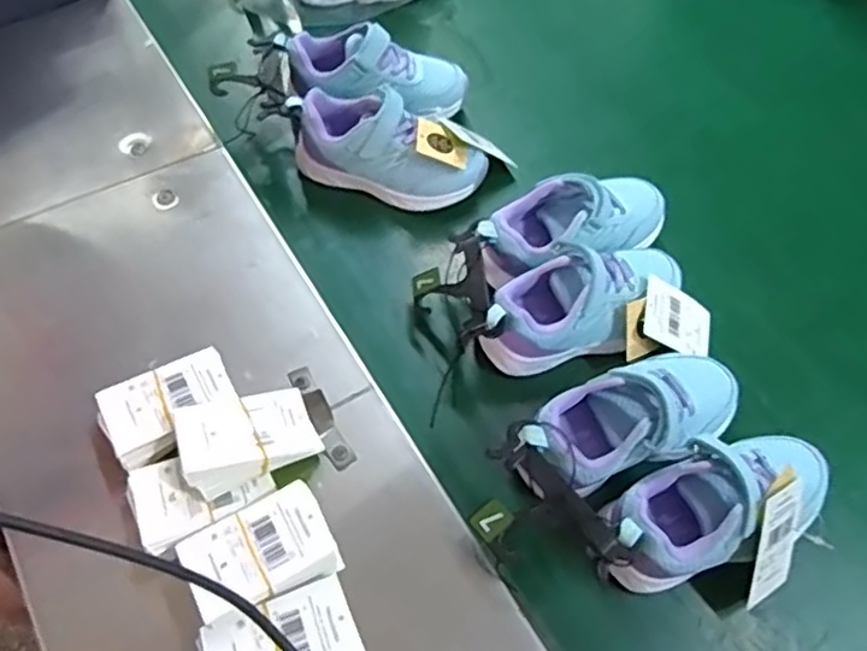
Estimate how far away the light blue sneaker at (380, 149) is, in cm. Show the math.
Opposite edges: (300, 114), (488, 172)
Physical span across the view ≈ 16.6 cm
Span in the image = √((488 − 300)² + (172 − 114)²) = 197 px
Focal length ≈ 710 px
Distance from the camera = focal length × physical span ÷ span in the image = 710 × 16.6 ÷ 197 = 59.8 cm
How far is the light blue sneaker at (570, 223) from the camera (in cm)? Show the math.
Opposite edges: (482, 247), (663, 196)
Physical span across the view ≈ 15.2 cm
Span in the image = √((663 − 482)² + (247 − 196)²) = 188 px
Distance from the camera = focal length × physical span ÷ span in the image = 710 × 15.2 ÷ 188 = 57.4 cm
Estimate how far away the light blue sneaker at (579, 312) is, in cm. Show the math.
Opposite edges: (479, 336), (683, 282)
Physical span across the view ≈ 16.0 cm
Span in the image = √((683 − 479)² + (336 − 282)²) = 211 px
Distance from the camera = focal length × physical span ÷ span in the image = 710 × 16.0 ÷ 211 = 53.8 cm
